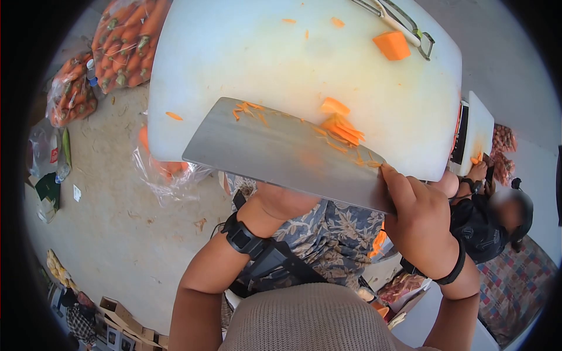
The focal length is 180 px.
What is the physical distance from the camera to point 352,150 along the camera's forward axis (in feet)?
0.60

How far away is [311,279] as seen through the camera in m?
0.30

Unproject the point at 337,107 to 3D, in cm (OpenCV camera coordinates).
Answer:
(4.9, -9.6, 20.2)

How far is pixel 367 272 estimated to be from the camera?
1203 mm

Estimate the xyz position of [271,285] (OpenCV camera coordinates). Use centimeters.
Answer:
(-4.7, 18.4, 29.6)

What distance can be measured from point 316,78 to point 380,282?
1667 mm

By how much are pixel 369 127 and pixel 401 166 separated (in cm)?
10.6

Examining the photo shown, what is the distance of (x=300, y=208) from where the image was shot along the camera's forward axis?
184mm

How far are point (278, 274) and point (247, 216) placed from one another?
0.14 metres

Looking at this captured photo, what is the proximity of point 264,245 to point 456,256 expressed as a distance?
265 mm

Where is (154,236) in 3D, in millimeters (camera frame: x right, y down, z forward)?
(-655, 233, 607)

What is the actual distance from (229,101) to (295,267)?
28.1cm

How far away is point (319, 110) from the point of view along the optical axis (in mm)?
200

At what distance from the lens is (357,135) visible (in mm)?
193

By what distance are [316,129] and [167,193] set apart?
0.41 metres

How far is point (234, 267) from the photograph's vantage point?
0.790ft

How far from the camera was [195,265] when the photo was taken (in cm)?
22.7

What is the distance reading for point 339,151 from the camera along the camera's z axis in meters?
0.17
